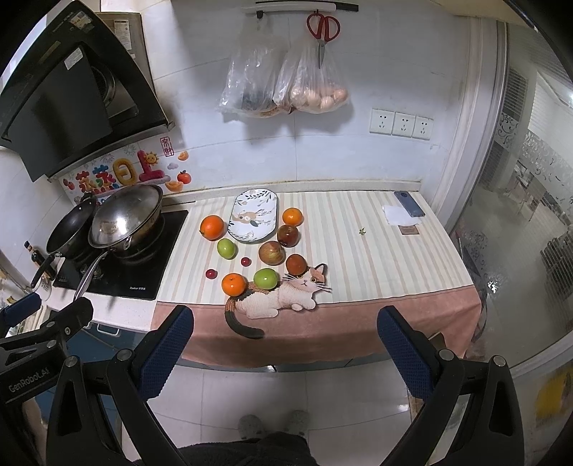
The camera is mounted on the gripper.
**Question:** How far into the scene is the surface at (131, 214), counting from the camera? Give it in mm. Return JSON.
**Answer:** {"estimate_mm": 578}

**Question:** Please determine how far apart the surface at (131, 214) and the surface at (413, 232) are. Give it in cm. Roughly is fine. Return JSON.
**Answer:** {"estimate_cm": 94}

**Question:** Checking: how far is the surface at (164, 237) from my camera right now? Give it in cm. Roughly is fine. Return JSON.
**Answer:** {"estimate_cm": 73}

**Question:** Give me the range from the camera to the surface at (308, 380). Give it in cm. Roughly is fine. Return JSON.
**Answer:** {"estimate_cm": 102}

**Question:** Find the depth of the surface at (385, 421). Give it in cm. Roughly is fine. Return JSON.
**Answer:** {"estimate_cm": 81}

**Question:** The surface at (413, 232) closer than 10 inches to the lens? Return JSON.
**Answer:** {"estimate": false}

